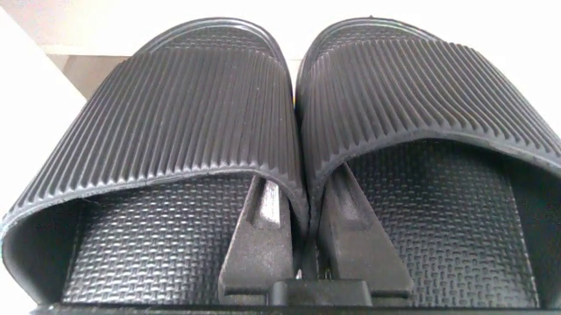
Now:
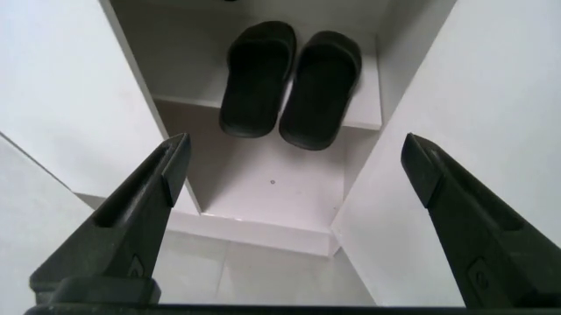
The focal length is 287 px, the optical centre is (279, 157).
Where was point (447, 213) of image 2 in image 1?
on the gripper
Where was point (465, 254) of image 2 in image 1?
on the gripper
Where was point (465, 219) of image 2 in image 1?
on the gripper
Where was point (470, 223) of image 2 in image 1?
on the gripper
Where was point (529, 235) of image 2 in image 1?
on the gripper
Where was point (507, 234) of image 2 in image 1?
on the gripper
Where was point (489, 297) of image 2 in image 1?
on the gripper
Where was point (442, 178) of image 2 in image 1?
on the gripper
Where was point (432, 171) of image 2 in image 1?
on the gripper
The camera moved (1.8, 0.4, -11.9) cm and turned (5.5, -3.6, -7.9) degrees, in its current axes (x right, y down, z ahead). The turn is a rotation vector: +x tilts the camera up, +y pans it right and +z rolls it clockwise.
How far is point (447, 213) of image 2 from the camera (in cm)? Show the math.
Match in image 1: it moves with the camera, so can't triangulate
Depth: about 9.5 cm
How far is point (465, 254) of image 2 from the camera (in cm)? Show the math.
Match in image 1: it moves with the camera, so can't triangulate
Depth: about 8.6 cm
